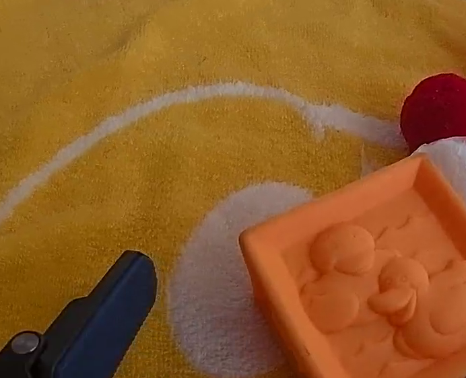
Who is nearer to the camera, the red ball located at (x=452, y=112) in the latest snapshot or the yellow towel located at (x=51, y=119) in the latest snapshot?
The red ball
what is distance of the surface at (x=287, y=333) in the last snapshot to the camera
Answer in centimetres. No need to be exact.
8 centimetres
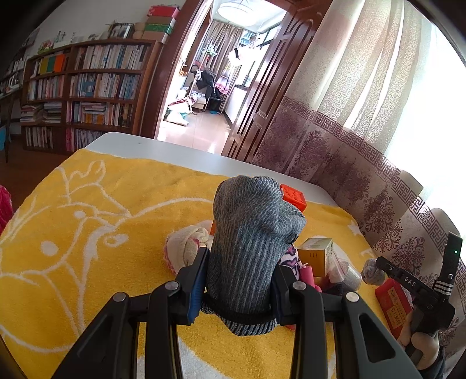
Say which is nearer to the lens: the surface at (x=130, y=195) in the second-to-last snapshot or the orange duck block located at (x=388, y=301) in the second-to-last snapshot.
The orange duck block located at (x=388, y=301) in the second-to-last snapshot
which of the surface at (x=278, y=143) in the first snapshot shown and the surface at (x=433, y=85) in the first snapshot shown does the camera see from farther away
The surface at (x=278, y=143) in the first snapshot shown
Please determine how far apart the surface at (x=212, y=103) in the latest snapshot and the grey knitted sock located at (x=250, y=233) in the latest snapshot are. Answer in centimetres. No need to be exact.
461 centimetres
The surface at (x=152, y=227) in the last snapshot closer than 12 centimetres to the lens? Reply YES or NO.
NO
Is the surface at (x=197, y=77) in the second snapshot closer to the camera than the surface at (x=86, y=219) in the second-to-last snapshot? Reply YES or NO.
NO
